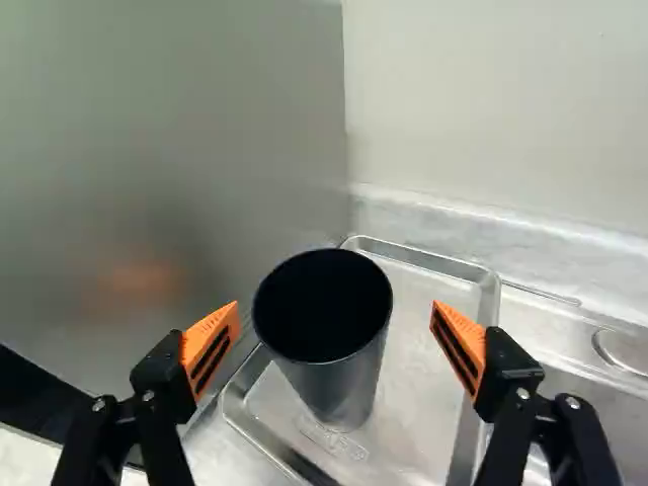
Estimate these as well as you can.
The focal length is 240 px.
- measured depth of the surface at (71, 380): 12.9 cm
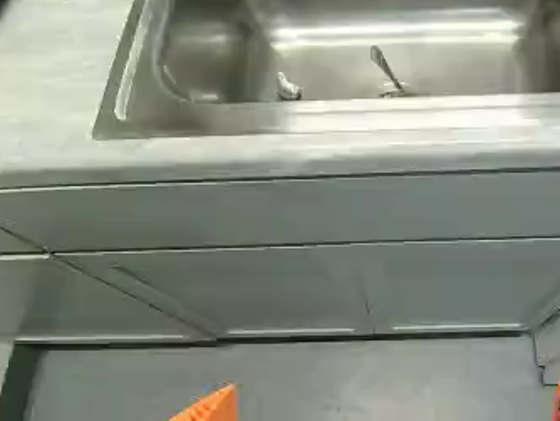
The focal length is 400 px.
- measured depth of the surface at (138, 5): 58.1 cm
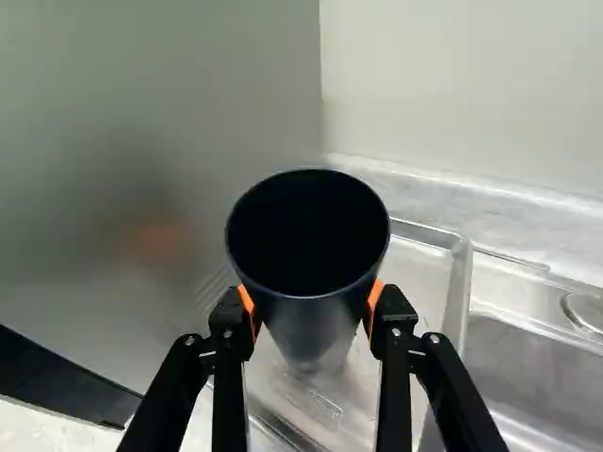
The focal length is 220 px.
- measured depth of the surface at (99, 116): 11.3 cm
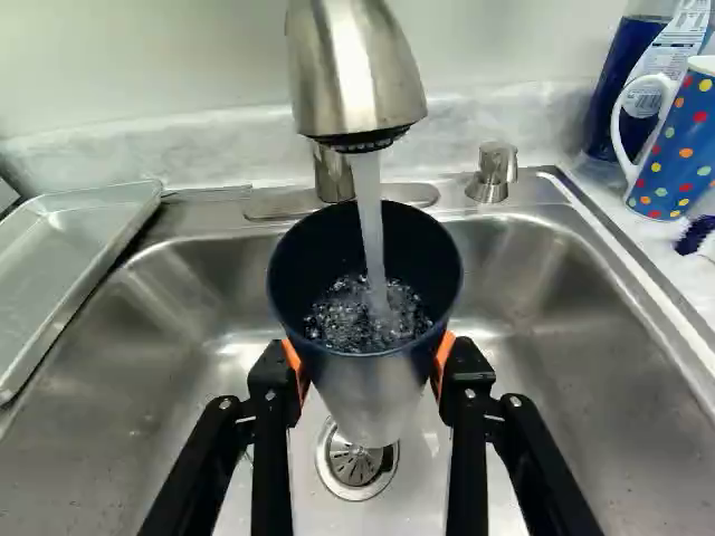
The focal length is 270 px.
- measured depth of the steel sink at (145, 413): 32.8 cm
